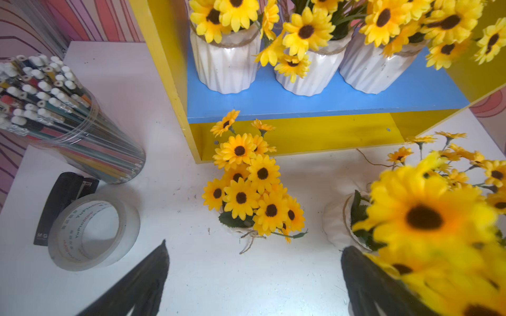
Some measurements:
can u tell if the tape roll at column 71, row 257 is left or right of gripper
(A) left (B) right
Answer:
A
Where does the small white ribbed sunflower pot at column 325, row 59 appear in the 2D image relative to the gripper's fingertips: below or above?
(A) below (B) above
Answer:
B
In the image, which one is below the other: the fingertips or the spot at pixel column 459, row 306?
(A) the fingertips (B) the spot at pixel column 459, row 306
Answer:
B
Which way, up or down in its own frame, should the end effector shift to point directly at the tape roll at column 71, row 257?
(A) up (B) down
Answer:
B
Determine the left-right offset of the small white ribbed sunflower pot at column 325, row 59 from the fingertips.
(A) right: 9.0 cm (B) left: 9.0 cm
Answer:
A
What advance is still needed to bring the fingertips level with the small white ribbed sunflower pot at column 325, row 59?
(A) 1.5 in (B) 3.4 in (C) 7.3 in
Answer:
C
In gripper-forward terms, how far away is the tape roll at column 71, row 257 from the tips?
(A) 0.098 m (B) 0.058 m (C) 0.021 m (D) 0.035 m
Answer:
A
